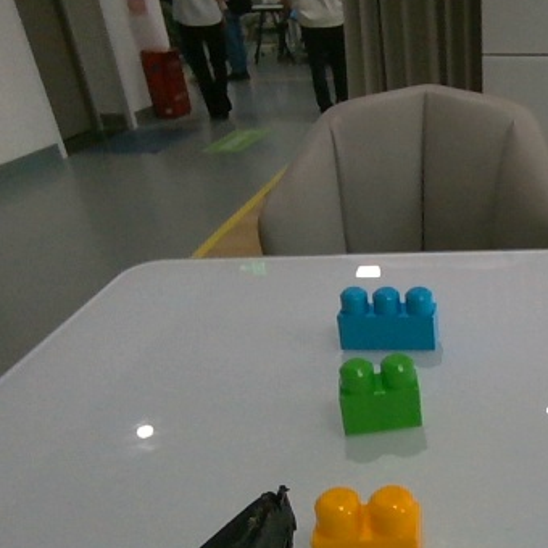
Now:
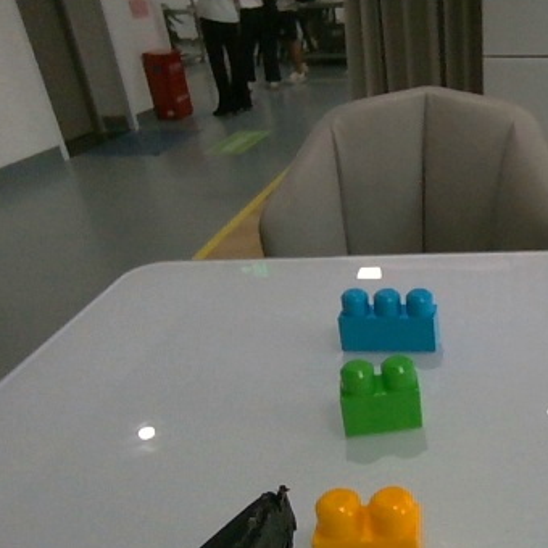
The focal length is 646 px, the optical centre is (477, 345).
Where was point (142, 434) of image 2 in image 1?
[141, 432]
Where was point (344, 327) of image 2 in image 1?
[343, 326]
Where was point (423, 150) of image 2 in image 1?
[422, 148]
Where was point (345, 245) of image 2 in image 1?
[344, 244]
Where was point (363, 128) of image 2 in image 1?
[362, 126]
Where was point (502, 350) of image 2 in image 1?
[501, 349]
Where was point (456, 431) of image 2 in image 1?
[456, 429]
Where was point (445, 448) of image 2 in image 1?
[445, 447]
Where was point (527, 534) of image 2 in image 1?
[527, 533]
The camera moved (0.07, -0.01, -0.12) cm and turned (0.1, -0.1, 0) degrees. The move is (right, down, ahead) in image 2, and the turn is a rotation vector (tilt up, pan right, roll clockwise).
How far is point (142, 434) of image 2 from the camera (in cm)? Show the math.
In image 1: (141, 432)
Lens distortion: small
With the camera's turn undone = (141, 432) rotated by (-0.1, 0.1, 0) degrees = (142, 433)
Disparity in y = 433 − 434 = -1 px, too small to triangulate
Depth ≈ 54.7 cm
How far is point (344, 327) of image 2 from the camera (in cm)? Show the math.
In image 1: (343, 326)
Lens distortion: small
With the camera's turn undone = (343, 326) rotated by (-0.1, 0.1, 0) degrees = (344, 327)
Disparity in x = 344 − 344 = 0 px, too small to triangulate
Depth ≈ 63.6 cm
